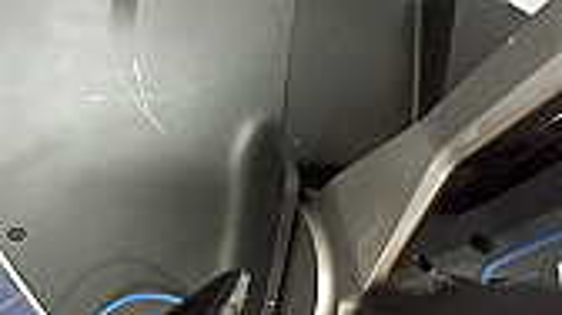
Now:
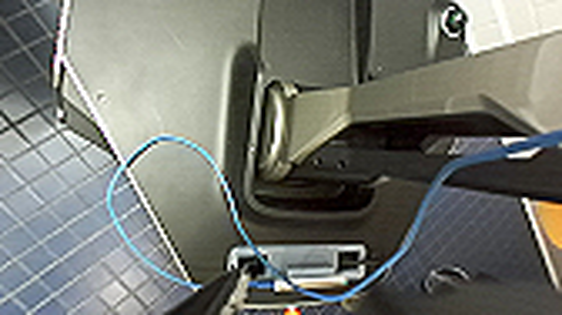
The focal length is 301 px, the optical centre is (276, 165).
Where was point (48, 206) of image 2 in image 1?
out of view
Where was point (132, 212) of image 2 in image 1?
hidden
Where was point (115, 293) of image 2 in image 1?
out of view
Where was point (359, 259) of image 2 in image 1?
out of view
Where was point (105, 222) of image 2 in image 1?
hidden
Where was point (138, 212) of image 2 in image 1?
hidden
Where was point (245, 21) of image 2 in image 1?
[266, 80]
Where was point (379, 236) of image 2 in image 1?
out of view
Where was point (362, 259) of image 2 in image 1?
out of view
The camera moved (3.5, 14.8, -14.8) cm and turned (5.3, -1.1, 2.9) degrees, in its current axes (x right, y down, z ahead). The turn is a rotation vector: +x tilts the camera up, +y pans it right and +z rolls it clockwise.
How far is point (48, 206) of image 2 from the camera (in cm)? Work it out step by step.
Match in image 1: out of view, so can't triangulate
Depth ~ 60.6 cm
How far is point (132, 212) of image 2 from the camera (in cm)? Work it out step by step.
Match in image 1: hidden, so can't triangulate
Depth ~ 66.7 cm
